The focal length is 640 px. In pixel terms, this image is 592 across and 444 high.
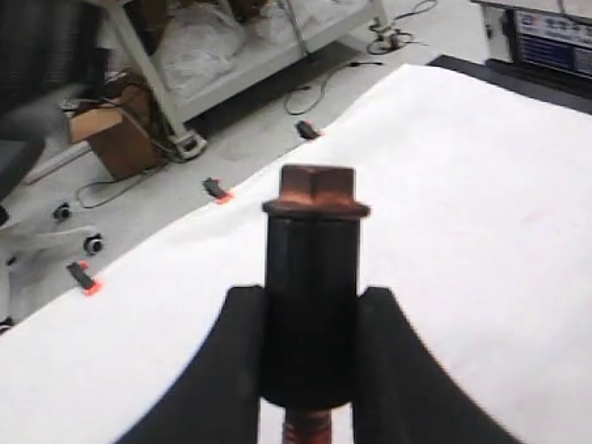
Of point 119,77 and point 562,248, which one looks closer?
point 562,248

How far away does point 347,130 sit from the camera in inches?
27.45

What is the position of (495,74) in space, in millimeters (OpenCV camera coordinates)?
(235, -173, 733)

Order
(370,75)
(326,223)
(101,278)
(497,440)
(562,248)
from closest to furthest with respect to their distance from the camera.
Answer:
1. (497,440)
2. (326,223)
3. (562,248)
4. (101,278)
5. (370,75)

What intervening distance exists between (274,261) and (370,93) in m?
0.640

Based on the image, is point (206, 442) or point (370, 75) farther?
point (370, 75)

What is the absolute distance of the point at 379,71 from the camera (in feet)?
7.341

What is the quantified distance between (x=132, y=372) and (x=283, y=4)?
6.884ft

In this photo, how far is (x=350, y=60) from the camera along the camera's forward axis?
2381 millimetres

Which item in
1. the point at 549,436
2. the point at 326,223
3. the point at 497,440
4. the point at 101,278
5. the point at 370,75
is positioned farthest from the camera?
the point at 370,75

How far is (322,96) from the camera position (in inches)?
88.90

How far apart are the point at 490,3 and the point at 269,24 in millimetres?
1820

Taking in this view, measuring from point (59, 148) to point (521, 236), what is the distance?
8.050 feet

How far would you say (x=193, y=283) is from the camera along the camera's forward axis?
603 mm

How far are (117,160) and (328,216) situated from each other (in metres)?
2.224

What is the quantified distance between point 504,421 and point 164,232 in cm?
40.9

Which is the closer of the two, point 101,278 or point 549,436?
point 549,436

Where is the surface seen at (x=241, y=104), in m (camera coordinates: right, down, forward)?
(-0.212, -0.458, 2.456)

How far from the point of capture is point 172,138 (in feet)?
7.407

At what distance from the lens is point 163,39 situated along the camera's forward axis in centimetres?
239.5

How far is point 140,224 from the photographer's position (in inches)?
80.01

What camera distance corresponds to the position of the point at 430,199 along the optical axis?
1.859 ft

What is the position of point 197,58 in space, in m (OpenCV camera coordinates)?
(-0.359, -0.592, 2.276)
